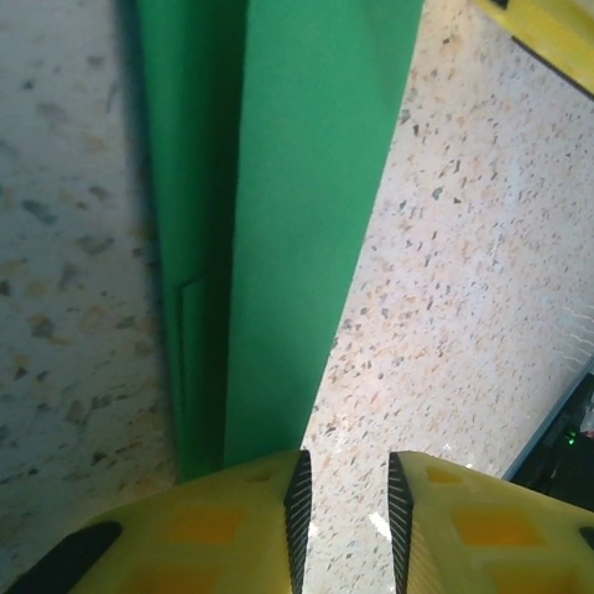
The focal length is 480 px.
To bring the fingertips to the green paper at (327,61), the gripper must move 0cm left, 7cm up and 1cm forward.
